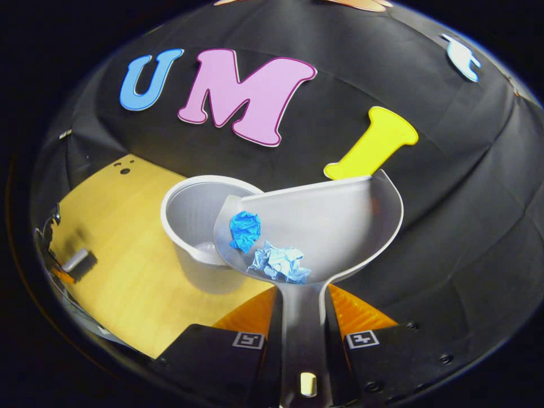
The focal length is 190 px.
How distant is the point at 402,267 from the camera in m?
0.46

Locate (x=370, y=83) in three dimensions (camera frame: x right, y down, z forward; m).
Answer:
(0.179, -0.275, 0.240)

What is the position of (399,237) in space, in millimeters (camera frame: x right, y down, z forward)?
(410, 124, 473)

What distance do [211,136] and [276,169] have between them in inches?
8.18

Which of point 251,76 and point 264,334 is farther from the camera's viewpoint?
point 251,76

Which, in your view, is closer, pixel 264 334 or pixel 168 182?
pixel 264 334

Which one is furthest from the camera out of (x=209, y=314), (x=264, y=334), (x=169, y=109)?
(x=169, y=109)

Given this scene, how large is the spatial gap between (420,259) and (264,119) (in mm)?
668

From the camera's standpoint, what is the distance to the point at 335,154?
39.3 centimetres

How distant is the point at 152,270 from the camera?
0.29 metres

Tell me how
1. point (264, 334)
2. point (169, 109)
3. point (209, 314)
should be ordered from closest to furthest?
point (264, 334) → point (209, 314) → point (169, 109)

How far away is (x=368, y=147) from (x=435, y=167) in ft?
0.67

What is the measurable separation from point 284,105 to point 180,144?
341mm

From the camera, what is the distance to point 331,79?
0.27 metres

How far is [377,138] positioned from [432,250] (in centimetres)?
46.3

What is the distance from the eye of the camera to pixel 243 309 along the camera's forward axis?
0.321 feet

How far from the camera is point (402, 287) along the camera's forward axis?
44.4cm

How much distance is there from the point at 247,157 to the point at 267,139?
0.274 ft

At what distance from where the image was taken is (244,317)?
0.09m

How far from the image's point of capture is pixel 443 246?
383mm

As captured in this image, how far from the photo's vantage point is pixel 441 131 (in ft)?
0.79

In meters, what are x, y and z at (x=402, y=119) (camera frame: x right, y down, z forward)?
(0.267, -0.212, 0.273)

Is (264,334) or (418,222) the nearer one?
(264,334)
